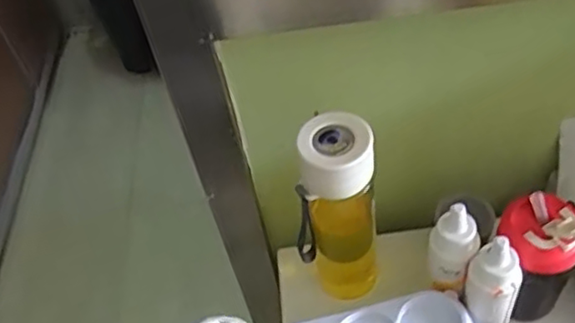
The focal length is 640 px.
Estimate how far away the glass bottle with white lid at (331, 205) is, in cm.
70.1
